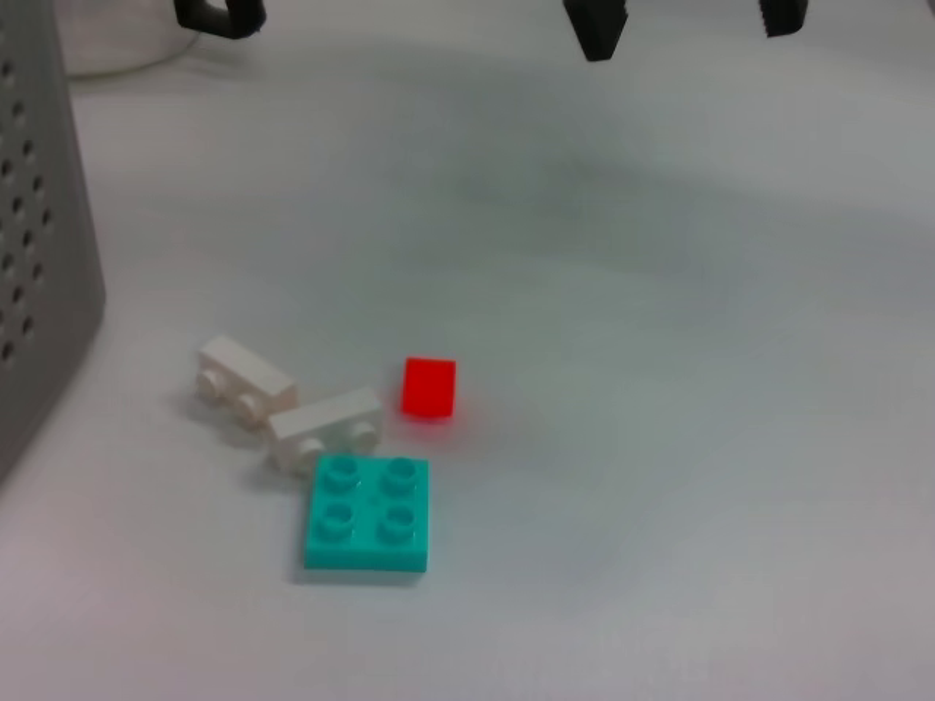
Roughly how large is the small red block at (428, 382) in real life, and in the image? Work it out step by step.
Physical span ~ 1.8 cm
Endpoints: (426, 418), (430, 360)
Span in pixels = sqrt((430 - 426)**2 + (418 - 360)**2) = 58 px
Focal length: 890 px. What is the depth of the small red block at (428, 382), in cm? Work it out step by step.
Depth = focal length * physical span / span in pixels = 890 * 1.8 / 58 = 27.6 cm
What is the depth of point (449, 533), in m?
0.241
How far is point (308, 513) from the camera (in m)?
0.243
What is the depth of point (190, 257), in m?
0.323
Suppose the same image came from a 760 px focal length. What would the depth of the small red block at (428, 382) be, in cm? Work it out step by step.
Depth = focal length * physical span / span in pixels = 760 * 1.8 / 58 = 23.6 cm
